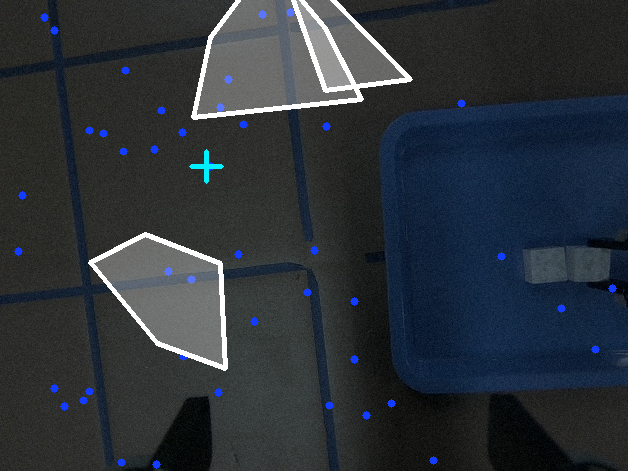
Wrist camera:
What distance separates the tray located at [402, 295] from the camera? 43.0cm
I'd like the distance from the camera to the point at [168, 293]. 48.0cm
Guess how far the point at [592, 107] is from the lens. 41.2cm
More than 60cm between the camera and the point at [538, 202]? no
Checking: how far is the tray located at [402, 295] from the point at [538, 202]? 16.5cm
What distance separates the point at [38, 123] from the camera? 48.4cm
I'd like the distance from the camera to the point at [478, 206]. 45.2cm
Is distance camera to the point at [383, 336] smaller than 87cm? yes
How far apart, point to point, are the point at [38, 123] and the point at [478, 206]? 46.9cm
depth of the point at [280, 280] 47.1cm
